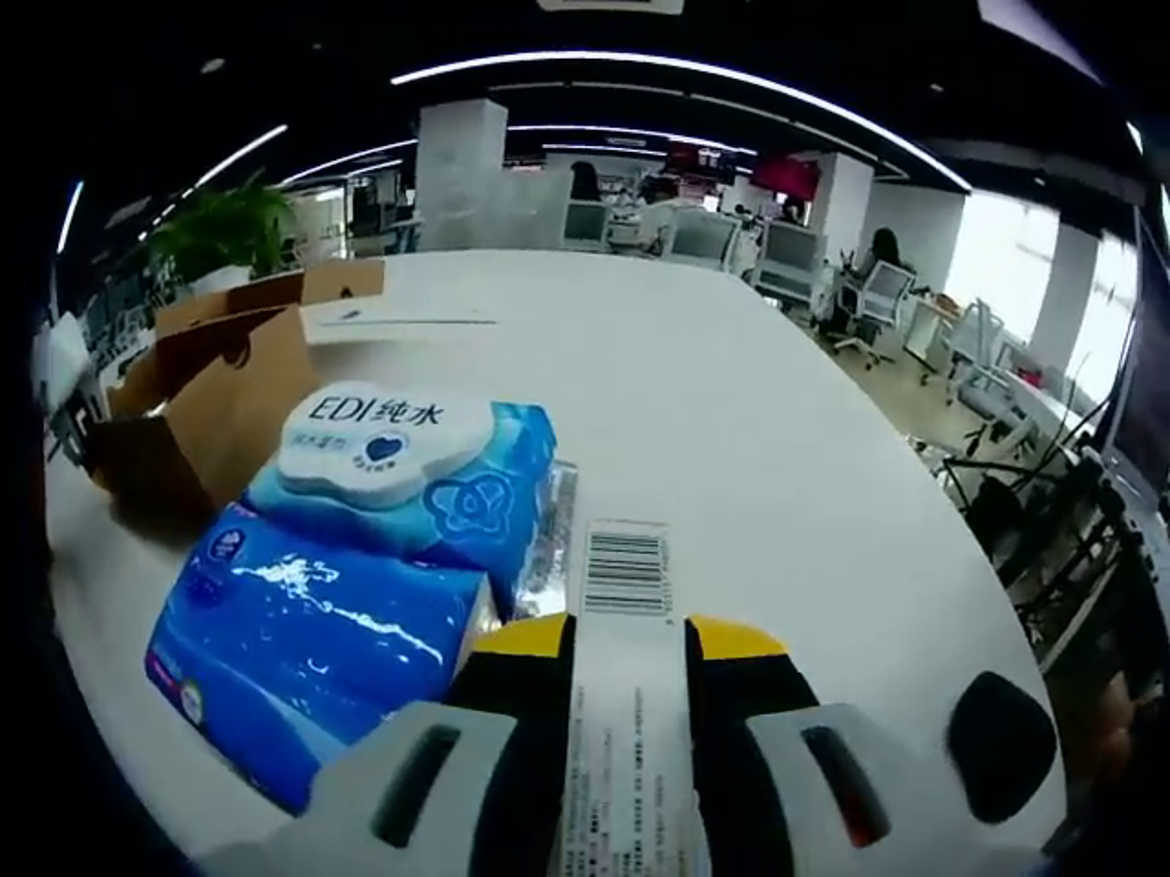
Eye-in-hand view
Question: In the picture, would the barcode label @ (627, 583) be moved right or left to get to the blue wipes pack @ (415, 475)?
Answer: Left.

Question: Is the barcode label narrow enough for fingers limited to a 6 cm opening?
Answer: Yes.

